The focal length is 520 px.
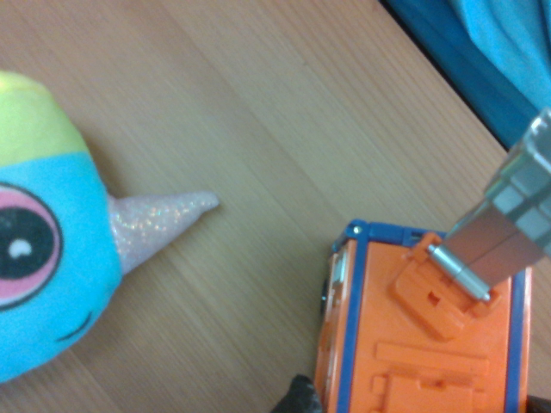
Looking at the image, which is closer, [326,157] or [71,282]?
[71,282]

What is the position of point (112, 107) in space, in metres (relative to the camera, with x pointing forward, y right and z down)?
(0.184, -0.058, -0.033)

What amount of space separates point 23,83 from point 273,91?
0.084 metres

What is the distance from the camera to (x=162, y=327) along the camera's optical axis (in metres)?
0.174

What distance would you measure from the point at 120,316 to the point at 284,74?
0.337ft

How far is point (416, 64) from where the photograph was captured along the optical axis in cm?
19.9

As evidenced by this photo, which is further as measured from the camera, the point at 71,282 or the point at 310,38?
the point at 310,38

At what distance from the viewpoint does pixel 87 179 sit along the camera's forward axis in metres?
0.144

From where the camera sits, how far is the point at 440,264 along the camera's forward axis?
0.423 feet

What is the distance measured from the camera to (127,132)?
18.4 centimetres

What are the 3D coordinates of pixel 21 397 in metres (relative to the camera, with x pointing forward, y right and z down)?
(0.166, -0.081, 0.062)

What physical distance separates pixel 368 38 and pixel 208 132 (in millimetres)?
71

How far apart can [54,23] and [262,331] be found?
0.131 meters

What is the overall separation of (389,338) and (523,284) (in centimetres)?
3.9

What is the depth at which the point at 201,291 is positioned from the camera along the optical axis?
177mm

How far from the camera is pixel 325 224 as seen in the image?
185 mm

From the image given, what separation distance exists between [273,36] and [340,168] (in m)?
0.055

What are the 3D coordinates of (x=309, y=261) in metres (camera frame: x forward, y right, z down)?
(0.183, 0.011, 0.021)

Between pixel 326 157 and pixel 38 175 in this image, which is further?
pixel 326 157

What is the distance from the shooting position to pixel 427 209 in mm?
190

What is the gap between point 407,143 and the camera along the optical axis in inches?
7.62
